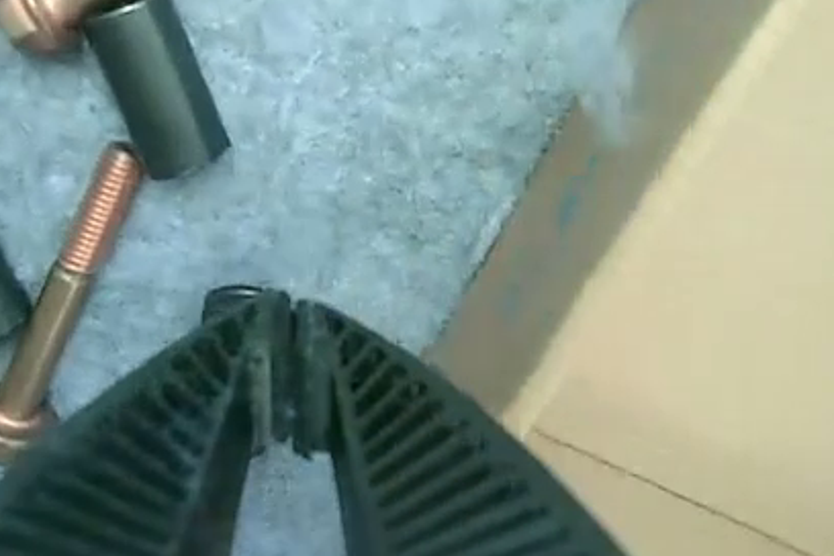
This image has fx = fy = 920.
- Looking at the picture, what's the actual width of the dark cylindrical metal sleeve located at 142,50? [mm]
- 17 mm
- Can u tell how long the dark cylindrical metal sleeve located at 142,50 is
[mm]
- 33 mm
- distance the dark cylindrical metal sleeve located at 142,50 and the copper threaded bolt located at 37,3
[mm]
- 21 mm
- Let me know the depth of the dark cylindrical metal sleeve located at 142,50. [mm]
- 174 mm
